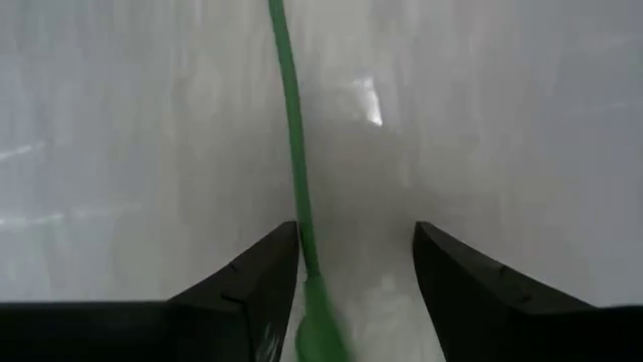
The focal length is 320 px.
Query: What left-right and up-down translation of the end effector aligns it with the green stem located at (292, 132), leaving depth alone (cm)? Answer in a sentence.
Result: Before approaching the green stem located at (292, 132), the arm must first move 2.0 centimeters to the left and 3.6 centimeters up.
